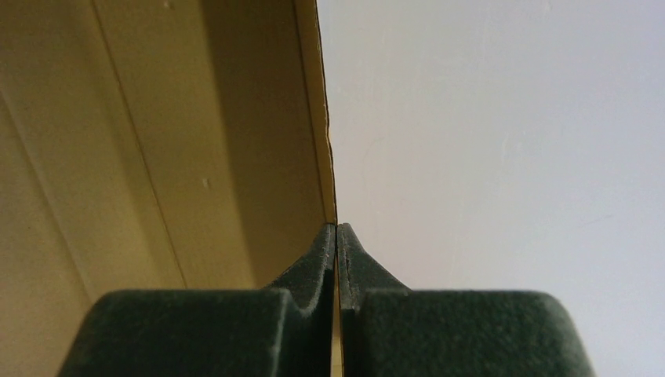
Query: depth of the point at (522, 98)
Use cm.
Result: 47.1 centimetres
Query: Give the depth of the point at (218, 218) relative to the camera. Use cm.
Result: 19.6 centimetres
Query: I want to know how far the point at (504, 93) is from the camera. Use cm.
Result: 47.4 centimetres
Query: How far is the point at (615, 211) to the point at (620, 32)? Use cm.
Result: 24.3 centimetres
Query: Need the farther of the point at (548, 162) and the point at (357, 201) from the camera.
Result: The point at (357, 201)
